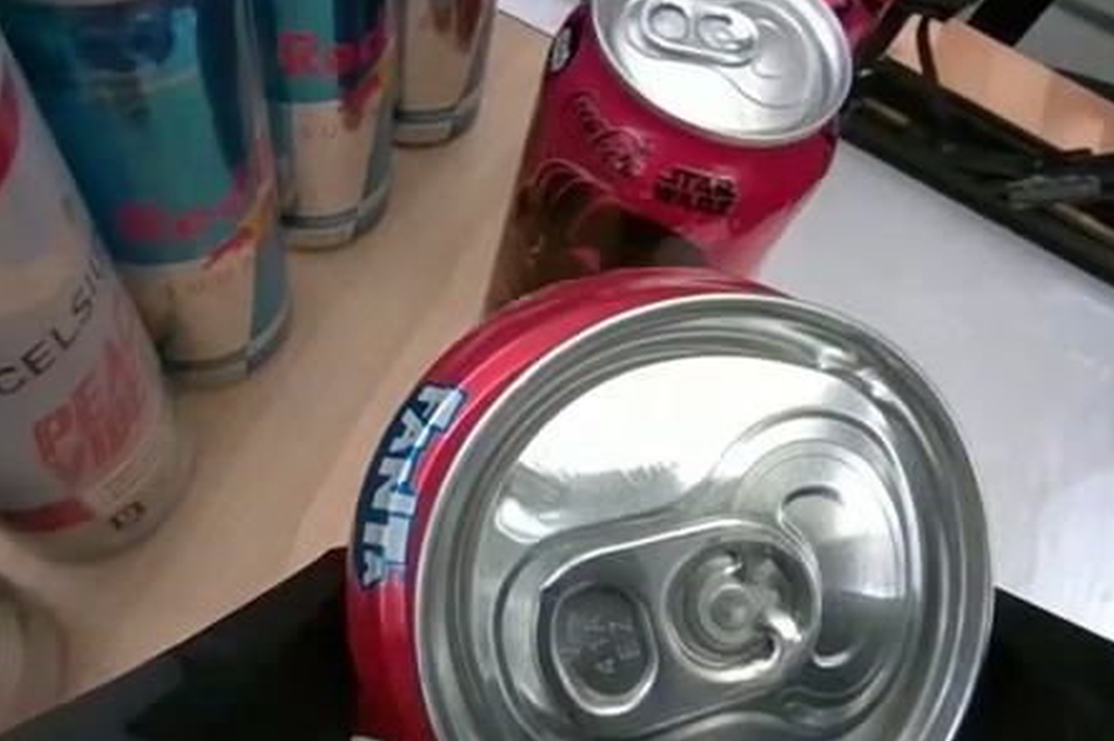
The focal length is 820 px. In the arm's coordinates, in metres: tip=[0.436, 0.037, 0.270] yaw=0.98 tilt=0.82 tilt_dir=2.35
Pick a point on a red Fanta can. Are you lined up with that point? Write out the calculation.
Red Fanta can: at (694, 583)
Spot straight below the gripper: (602, 581)
Gap right in the image: about -0.001 m
Gap up in the image: about -0.009 m
Image right, in the arm's axes = (cos(yaw), sin(yaw)) = (cos(0.98), sin(0.98)) = (0.557, 0.830)
Image up, in the arm's axes = (-sin(yaw), cos(yaw)) = (-0.830, 0.557)
Move = gap right * image right + gap up * image up = -0.001 * (0.557, 0.830) + (-0.009) * (-0.830, 0.557) = (0.007, -0.006) m
Target = tip + move = (0.436, 0.037) + (0.007, -0.006) = (0.443, 0.031) m
Distance to move = sqrt(0.007^2 + (-0.006)^2) = 0.009 m
Lined up (within 0.02 m)? 0.009 < 0.02, so yes
